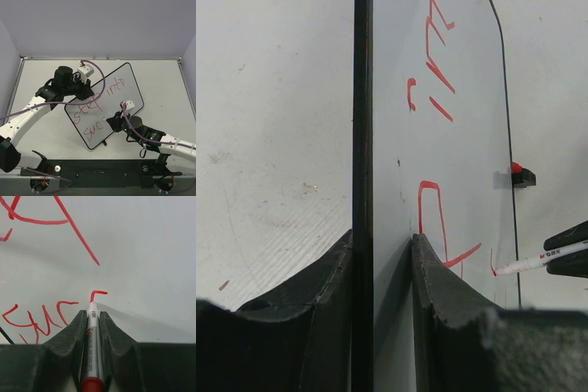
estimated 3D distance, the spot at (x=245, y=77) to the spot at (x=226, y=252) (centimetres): 18.8
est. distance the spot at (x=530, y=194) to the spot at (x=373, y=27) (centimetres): 32.7
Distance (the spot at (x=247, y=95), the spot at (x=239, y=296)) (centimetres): 20.9
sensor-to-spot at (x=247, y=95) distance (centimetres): 38.2
